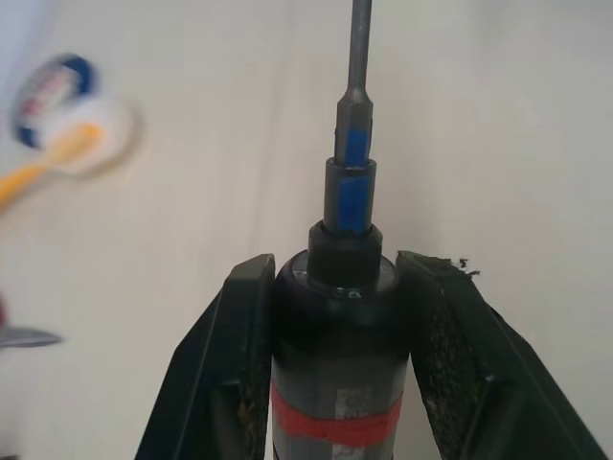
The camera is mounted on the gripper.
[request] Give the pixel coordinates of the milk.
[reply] I'd need a view that shows the milk, and this one doesn't.
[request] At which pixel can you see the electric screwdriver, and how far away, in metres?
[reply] x=337, y=364, 0.08 metres
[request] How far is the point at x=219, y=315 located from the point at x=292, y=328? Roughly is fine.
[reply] Best guess: 0.02 metres.
